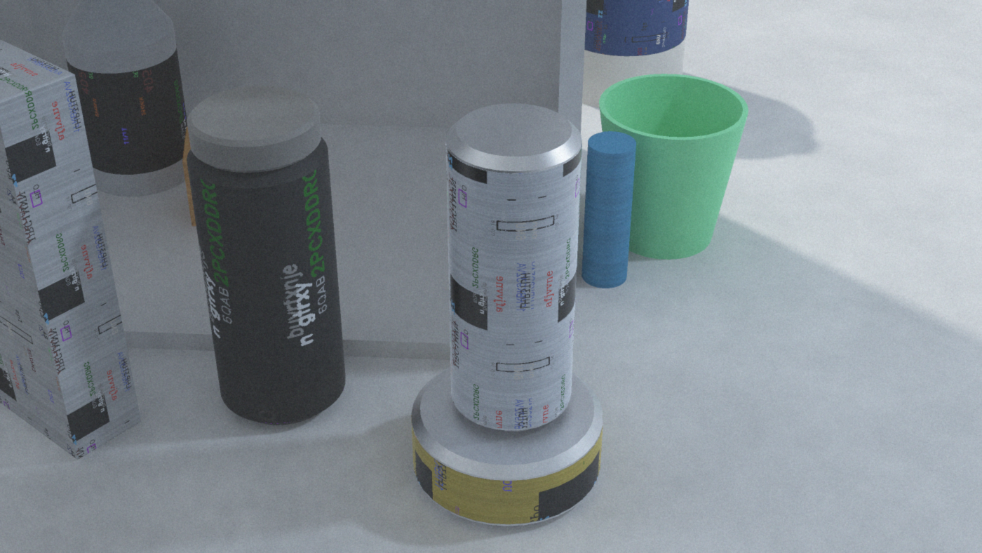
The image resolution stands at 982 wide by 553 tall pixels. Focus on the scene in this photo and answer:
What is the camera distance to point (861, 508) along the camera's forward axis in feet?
1.879

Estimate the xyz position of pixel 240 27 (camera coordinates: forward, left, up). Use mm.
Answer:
(824, 158, 157)

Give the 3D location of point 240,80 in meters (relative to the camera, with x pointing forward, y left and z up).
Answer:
(0.844, 0.162, 0.127)

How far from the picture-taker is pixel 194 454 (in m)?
0.602

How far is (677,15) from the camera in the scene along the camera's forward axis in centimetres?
87.5

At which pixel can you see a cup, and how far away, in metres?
(675, 165), 0.696 metres

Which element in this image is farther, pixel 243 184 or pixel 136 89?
pixel 136 89

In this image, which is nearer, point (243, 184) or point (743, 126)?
point (243, 184)

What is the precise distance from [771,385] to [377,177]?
283mm

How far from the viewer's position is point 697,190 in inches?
27.94

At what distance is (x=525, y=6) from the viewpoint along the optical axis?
804 millimetres

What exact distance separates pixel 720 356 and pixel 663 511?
0.393 feet

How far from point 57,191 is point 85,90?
0.747ft

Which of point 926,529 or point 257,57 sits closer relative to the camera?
point 926,529

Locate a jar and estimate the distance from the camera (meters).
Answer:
(268,252), 0.559 meters

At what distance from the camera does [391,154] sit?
822 millimetres

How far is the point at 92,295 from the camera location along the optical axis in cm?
56.9

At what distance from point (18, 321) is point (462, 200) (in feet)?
0.704

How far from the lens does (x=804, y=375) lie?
651 millimetres
